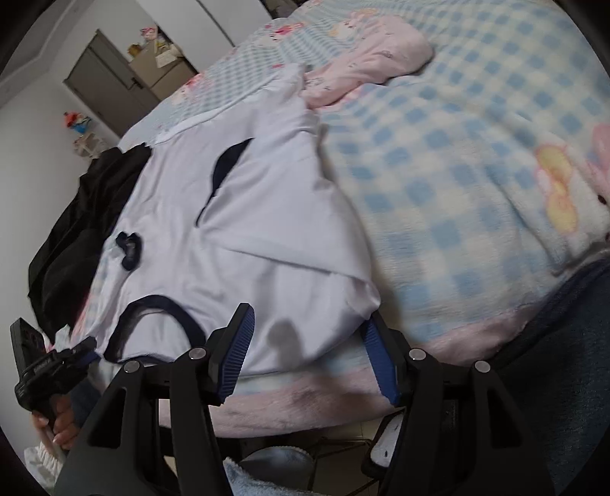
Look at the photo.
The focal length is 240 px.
the navy collar at <160, 316> depth (from camera) = 6.8in.
point <325, 398>-the pink garment at <365, 64> closer to camera = Point <325, 398>.
point <162, 98> depth estimate = 63.9in.
far object point <168, 69> vs point <127, 129> = Point <127, 129>.
point <194, 263> depth estimate = 6.7in.
